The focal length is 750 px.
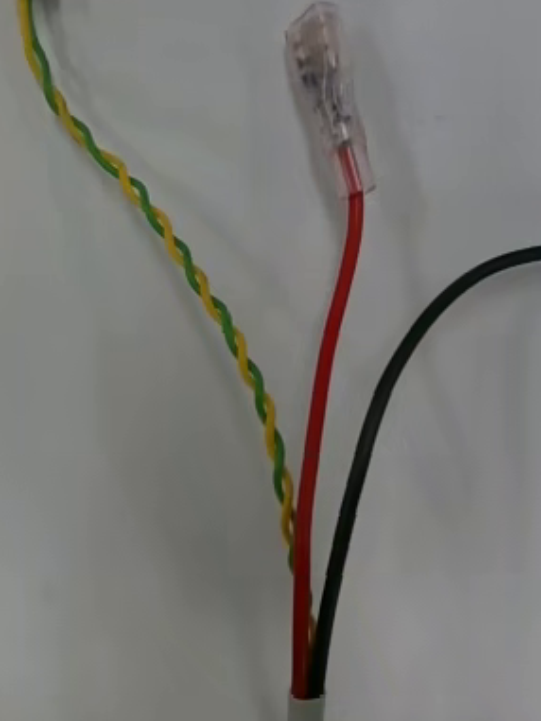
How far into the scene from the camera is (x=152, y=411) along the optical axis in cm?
11.8

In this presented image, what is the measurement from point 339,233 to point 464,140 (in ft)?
0.068

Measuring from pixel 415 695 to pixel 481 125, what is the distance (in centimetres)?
9.1

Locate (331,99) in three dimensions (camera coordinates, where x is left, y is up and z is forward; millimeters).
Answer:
(-8, 35, 105)

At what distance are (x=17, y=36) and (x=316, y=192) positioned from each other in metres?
0.046

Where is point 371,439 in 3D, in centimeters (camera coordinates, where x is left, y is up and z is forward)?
(-1.5, -1.2, 11.4)

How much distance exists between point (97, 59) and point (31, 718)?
0.366 ft

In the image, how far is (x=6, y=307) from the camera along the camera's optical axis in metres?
0.117

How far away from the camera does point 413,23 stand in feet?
0.335

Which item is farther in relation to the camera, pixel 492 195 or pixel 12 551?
pixel 12 551

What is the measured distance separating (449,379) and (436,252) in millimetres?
19

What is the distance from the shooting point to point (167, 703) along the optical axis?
0.129 metres

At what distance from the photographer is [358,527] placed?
0.385ft

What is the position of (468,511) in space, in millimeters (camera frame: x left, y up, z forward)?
(-31, -24, 115)

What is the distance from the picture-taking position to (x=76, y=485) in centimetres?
12.2

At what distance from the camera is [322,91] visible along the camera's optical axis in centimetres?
10.5

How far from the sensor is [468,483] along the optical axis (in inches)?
4.48

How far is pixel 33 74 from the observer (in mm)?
109

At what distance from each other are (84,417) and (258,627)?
0.149 feet

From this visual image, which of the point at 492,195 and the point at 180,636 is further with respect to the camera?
the point at 180,636
